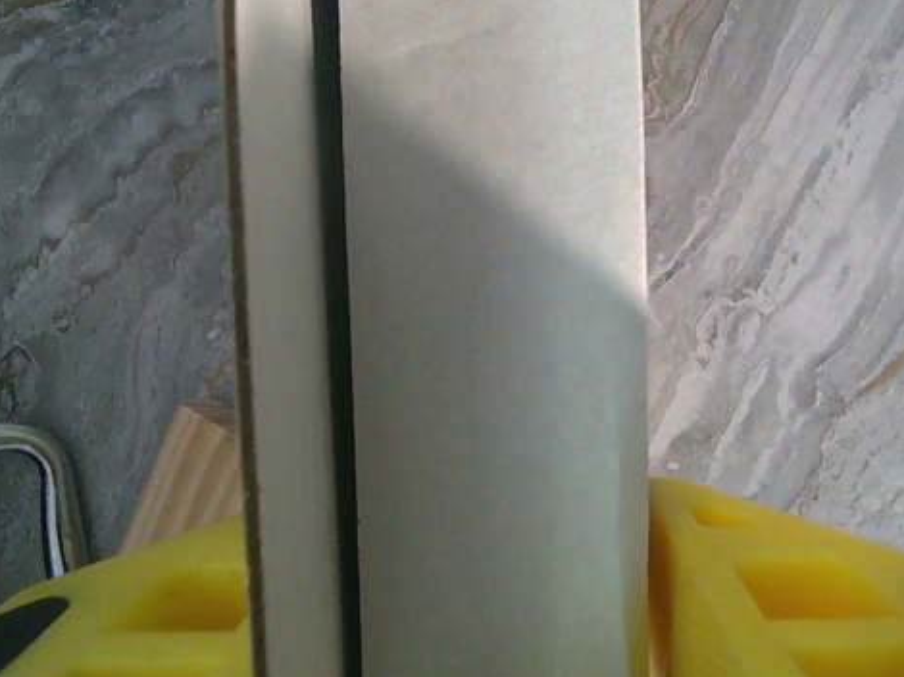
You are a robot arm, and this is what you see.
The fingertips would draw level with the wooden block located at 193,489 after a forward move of 85 mm.
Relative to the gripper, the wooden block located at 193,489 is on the left.
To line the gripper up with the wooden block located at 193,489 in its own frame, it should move 83 mm left and 77 mm down.
